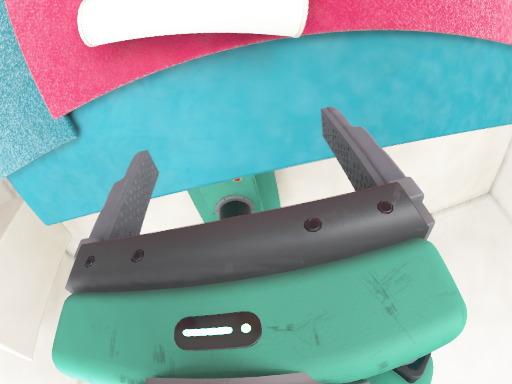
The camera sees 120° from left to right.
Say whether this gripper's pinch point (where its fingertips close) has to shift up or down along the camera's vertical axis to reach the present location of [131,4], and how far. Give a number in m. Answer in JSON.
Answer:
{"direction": "up", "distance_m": 0.172}

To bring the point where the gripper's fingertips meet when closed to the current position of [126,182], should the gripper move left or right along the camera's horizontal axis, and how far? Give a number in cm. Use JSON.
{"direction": "left", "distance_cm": 5.7}

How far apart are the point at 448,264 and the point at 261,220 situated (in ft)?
7.061

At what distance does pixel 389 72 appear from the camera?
351 mm

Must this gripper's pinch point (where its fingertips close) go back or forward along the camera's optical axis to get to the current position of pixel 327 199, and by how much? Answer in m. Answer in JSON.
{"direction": "back", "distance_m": 0.082}

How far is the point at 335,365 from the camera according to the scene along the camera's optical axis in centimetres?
3.5

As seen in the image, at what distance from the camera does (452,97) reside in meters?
0.381

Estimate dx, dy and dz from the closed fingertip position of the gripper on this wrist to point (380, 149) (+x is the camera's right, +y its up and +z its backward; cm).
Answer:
(6.9, -1.3, 5.1)

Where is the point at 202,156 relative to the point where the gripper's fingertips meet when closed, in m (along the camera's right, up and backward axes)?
(-0.084, 0.033, -0.288)

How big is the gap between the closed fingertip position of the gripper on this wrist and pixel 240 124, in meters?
0.267

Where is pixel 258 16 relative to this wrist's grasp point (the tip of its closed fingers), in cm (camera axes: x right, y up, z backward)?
(1.6, 15.8, -7.0)

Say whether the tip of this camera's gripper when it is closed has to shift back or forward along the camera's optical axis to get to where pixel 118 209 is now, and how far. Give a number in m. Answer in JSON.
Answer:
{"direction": "back", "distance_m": 0.044}

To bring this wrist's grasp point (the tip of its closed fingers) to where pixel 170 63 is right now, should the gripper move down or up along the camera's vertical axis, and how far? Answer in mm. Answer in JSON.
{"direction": "up", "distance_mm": 151}

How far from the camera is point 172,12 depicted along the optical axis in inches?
7.96

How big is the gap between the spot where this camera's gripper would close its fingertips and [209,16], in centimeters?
17.3

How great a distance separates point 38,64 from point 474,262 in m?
2.555

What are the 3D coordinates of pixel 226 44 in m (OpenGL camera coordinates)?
(-0.041, 0.202, -0.293)

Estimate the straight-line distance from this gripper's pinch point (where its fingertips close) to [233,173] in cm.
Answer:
32.3

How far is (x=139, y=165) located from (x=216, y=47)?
0.805ft

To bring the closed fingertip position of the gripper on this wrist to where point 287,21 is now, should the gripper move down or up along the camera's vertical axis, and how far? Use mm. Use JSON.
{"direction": "up", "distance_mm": 157}
